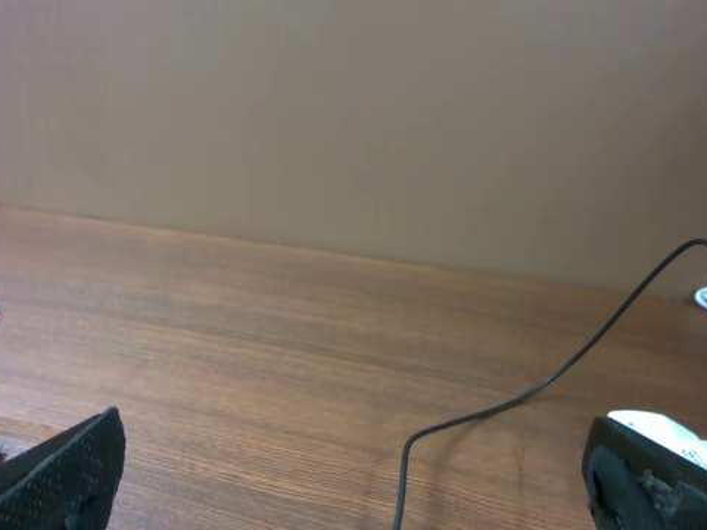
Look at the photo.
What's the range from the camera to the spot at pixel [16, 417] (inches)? 13.4 inches
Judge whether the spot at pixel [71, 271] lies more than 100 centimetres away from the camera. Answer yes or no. No
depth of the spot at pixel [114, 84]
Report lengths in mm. 610 millimetres
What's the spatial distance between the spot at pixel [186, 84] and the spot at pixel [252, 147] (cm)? 11.0 centimetres
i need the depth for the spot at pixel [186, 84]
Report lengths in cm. 59.1 centimetres
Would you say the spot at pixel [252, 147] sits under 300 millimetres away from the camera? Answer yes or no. No
